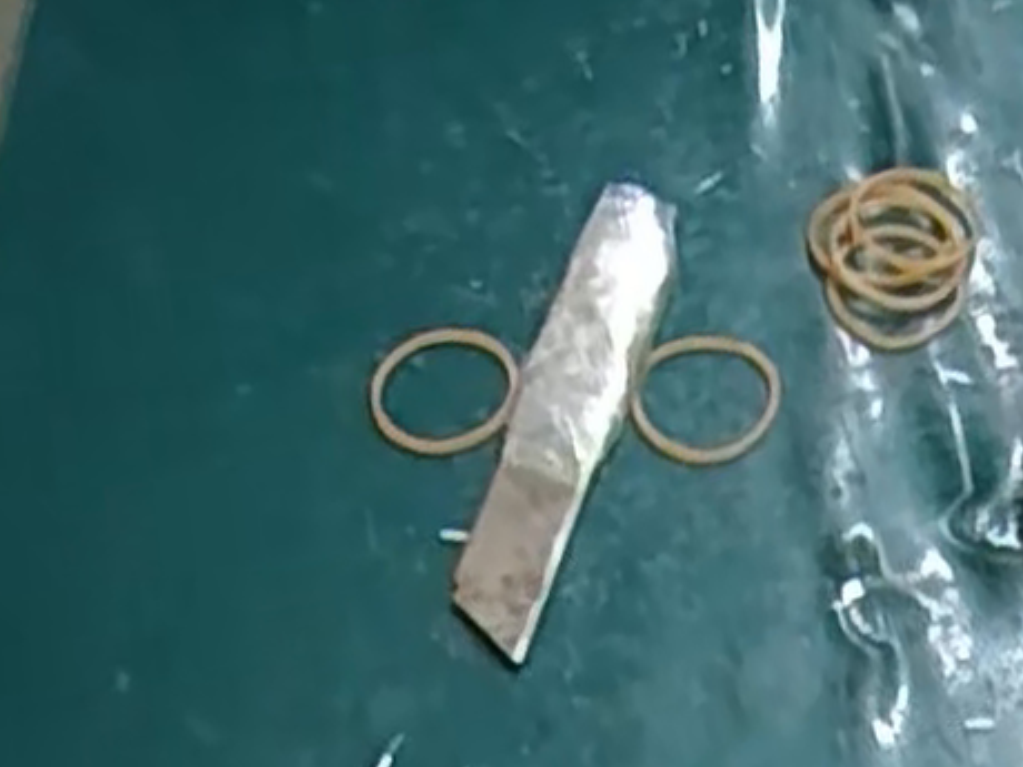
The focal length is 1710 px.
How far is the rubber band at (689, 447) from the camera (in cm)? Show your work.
Edges: (629, 399), (782, 398)
Actual size ~ 3.1 cm
Size in pixels = sqrt((782 - 629)**2 + (399 - 398)**2) = 153 px
Depth = focal length * actual size / size in pixels = 1710 * 3.1 / 153 = 34.6 cm
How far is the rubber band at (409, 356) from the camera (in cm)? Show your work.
Edges: (366, 391), (517, 391)
Actual size ~ 3.0 cm
Size in pixels = 517 - 366 = 151 px
Depth = focal length * actual size / size in pixels = 1710 * 3.0 / 151 = 34.0 cm
